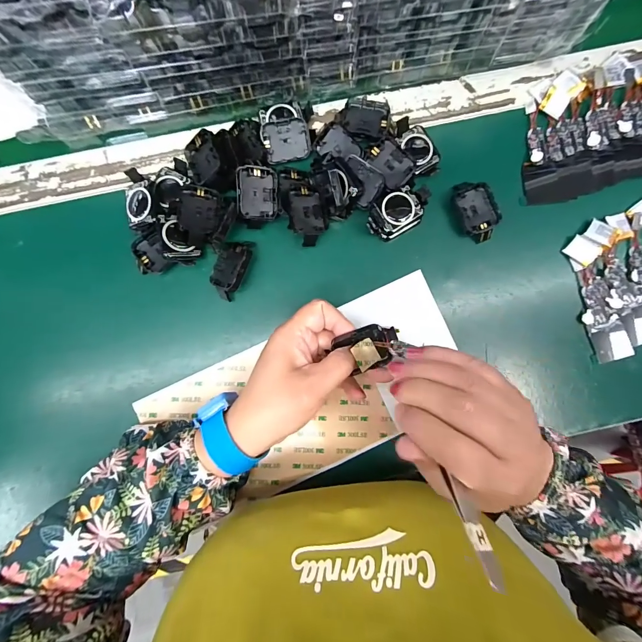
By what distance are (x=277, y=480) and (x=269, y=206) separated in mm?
240

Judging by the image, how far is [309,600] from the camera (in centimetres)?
18.3

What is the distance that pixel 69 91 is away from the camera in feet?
0.864

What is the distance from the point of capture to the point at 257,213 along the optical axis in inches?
11.22

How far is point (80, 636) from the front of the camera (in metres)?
0.194

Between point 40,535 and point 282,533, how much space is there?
0.515ft

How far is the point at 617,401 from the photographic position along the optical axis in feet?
0.995

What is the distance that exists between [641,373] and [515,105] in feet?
0.892

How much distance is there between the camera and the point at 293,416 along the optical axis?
0.217 m

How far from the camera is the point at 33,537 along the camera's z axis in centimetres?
21.6

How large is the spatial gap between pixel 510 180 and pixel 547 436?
0.739ft

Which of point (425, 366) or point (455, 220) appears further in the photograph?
point (455, 220)

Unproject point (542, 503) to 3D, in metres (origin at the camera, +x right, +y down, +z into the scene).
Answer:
(0.147, 0.121, 0.220)

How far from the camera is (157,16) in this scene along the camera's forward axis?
22.1 cm

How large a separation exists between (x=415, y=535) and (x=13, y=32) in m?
0.417

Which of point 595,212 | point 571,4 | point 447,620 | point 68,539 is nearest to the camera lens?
point 447,620

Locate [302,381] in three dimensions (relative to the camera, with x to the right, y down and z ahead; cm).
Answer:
(-1.2, 4.0, 22.1)

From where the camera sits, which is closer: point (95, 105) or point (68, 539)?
point (68, 539)

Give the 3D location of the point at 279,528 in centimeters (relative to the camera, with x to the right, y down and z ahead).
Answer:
(-2.7, 13.3, 21.3)

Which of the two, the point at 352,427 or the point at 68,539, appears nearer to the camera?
the point at 68,539

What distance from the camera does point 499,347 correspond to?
30.1 cm

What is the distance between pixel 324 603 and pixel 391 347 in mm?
155

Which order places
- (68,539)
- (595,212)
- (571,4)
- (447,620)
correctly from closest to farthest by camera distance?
(447,620), (68,539), (571,4), (595,212)
